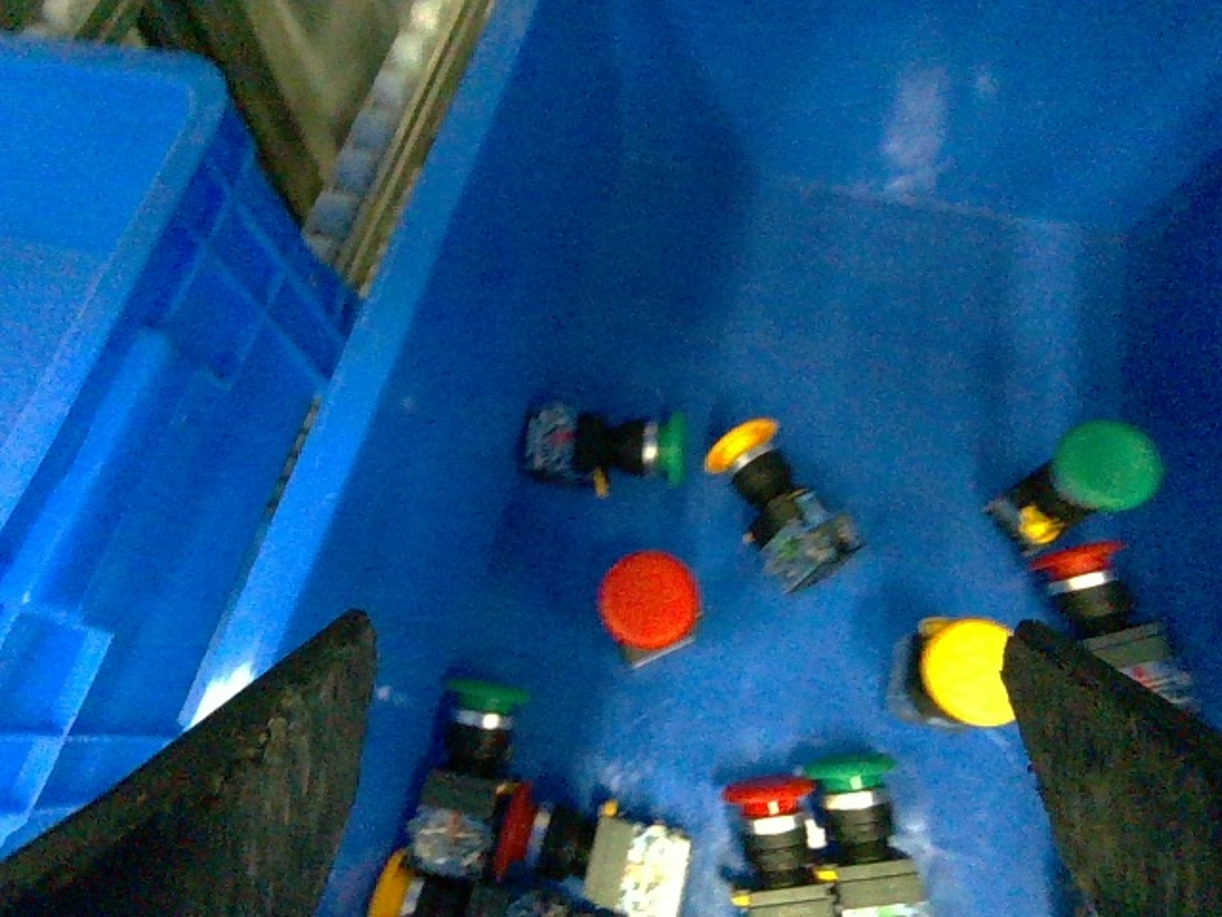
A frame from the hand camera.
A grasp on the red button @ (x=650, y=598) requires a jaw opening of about forty millimetres.
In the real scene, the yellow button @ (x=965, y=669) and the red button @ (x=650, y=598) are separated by one hundred twenty-two millimetres, point to point.
